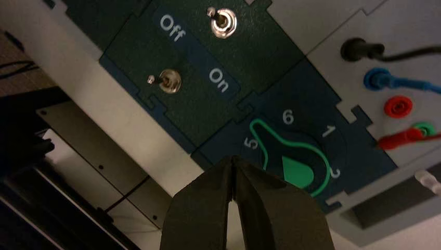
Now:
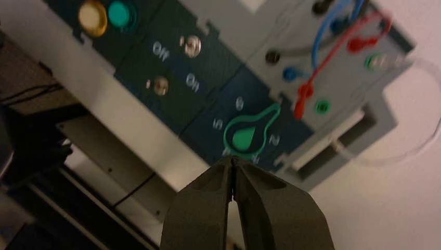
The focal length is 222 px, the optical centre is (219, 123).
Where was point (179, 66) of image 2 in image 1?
[199, 54]
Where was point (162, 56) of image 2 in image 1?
[174, 35]
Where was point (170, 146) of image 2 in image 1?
[174, 153]
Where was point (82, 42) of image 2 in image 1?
[51, 6]
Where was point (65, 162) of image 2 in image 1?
[47, 155]
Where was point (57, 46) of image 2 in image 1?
[28, 13]
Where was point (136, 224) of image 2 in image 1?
[130, 229]
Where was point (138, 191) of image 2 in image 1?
[133, 194]
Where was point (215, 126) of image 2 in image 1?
[247, 146]
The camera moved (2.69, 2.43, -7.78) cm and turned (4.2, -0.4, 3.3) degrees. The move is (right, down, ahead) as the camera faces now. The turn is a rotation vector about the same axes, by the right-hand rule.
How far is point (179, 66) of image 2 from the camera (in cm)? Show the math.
Match in image 1: (199, 54)
Lens distortion: small
Corrected for the turn = (199, 54) rotated by (-4.2, 0.4, -3.3) degrees = (198, 73)
Shift in x = 198 - 179 = 19 px
Pixels from centre = 198 - 219 = -21 px
Depth = (focal length * move right - pixels from centre * move ahead) / shift = (222 * 2.69 - (-21) * (-7.78)) / 19 = (597.18 - 163.38) / 19 = 433.8 / 19 = 22.8 cm
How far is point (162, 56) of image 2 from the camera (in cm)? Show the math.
Match in image 1: (174, 35)
Lens distortion: small
Corrected for the turn = (174, 35) rotated by (-4.2, 0.4, -3.3) degrees = (172, 56)
Shift in x = 172 - 162 = 10 px
Pixels from centre = 172 - 219 = -47 px
Depth = (focal length * move right - pixels from centre * move ahead) / shift = (222 * 2.69 - (-47) * (-7.78)) / 10 = (597.18 - 365.66) / 10 = 231.52 / 10 = 23.2 cm
